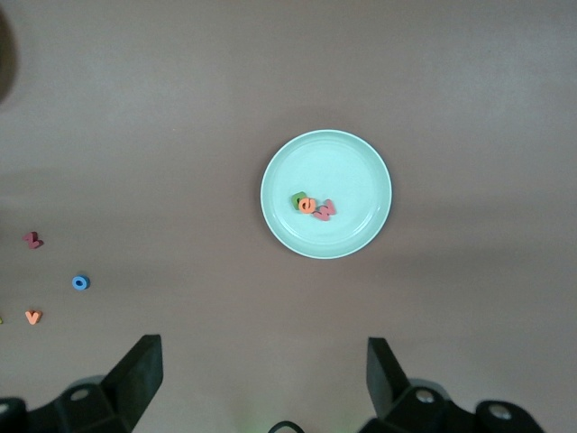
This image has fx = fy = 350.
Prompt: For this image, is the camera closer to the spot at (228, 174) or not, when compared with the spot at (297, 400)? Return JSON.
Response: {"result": true}

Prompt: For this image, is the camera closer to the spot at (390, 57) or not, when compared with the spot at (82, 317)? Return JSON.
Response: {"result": true}

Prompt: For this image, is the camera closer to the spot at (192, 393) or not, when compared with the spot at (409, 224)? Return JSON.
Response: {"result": false}

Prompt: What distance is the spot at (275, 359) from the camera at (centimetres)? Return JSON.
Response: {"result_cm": 62.3}

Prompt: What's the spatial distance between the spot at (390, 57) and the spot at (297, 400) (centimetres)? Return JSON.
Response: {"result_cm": 60.1}

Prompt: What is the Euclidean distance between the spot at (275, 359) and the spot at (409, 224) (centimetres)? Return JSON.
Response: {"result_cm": 33.3}

